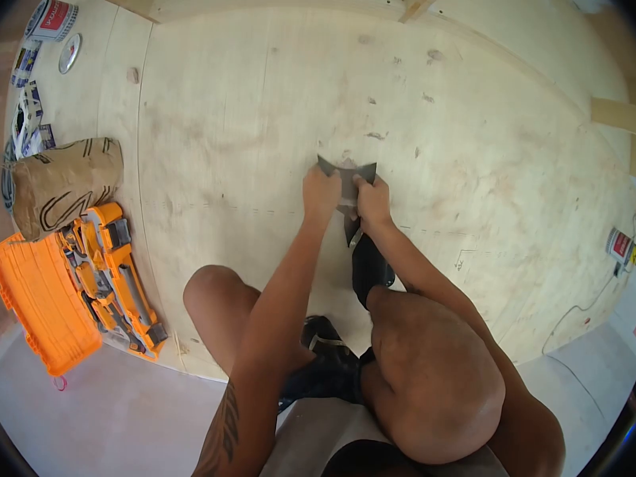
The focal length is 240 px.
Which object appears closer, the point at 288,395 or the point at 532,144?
the point at 288,395

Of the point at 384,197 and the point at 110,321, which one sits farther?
the point at 110,321

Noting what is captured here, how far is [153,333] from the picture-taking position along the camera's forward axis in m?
0.613

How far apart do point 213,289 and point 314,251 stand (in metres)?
0.175

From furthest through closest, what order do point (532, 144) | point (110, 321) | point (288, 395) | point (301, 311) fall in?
1. point (110, 321)
2. point (532, 144)
3. point (288, 395)
4. point (301, 311)

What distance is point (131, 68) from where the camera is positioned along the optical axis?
36.2 cm

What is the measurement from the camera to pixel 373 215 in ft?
1.366

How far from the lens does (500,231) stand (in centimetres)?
55.4

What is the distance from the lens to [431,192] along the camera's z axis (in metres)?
0.514

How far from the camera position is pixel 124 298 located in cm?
51.5

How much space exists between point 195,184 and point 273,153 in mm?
197

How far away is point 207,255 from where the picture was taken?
1.892 feet

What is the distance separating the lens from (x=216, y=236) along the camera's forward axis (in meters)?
0.554

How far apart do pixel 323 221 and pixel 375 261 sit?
225 mm

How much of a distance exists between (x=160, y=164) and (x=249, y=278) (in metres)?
0.366

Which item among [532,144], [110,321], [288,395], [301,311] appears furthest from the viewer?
[110,321]

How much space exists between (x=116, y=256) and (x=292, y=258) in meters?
0.517

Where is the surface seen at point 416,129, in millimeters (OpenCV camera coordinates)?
(214, -233, 456)

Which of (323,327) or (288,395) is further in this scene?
(323,327)

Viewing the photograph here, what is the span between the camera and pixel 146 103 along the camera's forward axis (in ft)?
1.337

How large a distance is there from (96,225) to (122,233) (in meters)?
0.086

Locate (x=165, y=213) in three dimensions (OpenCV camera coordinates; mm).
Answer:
(-385, -61, 527)

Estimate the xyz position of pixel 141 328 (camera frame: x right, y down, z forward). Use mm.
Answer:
(-530, 280, 556)
